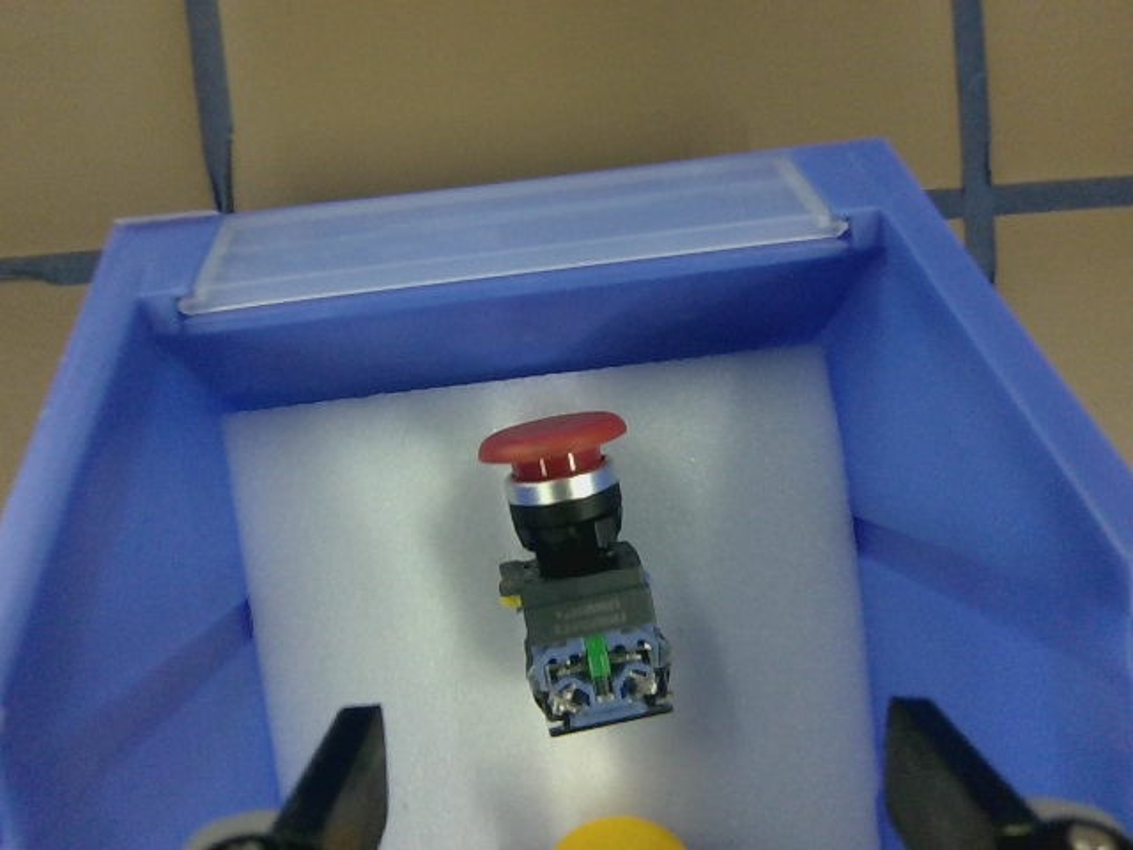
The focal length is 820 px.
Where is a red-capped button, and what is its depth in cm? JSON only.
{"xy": [556, 447], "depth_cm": 20.3}
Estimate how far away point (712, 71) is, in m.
0.259
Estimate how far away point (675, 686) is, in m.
0.239
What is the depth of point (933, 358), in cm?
18.3
